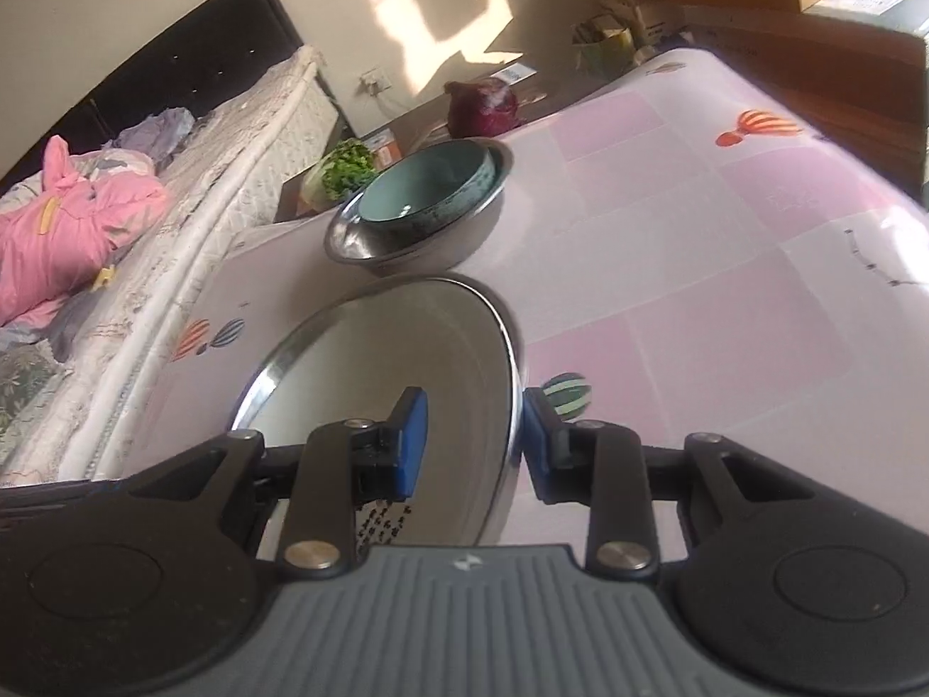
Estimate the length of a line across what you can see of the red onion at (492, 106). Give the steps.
True size ~ 8.8 cm
Opposite edges: (449, 111), (518, 104)
Apparent size = sqrt((518 - 449)**2 + (111 - 104)**2) = 69 px
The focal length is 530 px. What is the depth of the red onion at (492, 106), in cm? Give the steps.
Distance from the camera = focal length * true size / apparent size = 530 * 8.8 / 69 = 67.6 cm
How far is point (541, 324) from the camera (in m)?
0.325
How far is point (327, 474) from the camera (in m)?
0.076
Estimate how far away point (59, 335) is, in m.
0.639
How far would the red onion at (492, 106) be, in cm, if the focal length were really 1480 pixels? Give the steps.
Distance from the camera = focal length * true size / apparent size = 1480 * 8.8 / 69 = 188.8 cm
